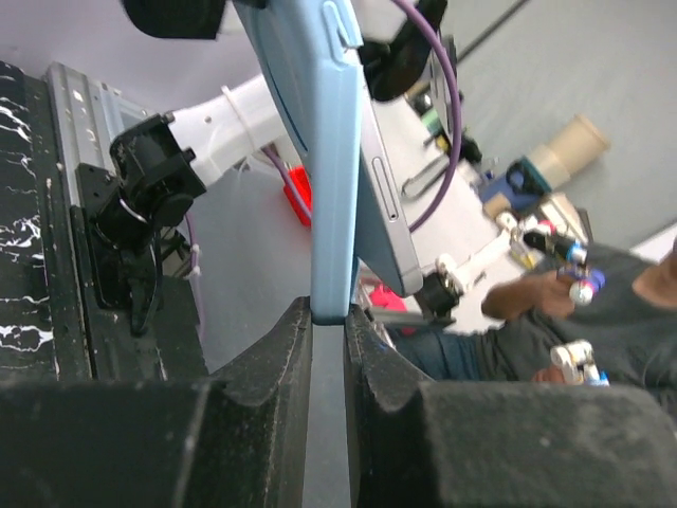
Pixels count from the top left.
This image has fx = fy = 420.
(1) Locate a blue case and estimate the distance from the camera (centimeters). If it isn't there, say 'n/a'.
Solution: 330,191, 12 centimetres
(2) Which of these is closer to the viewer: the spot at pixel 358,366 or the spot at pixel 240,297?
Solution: The spot at pixel 358,366
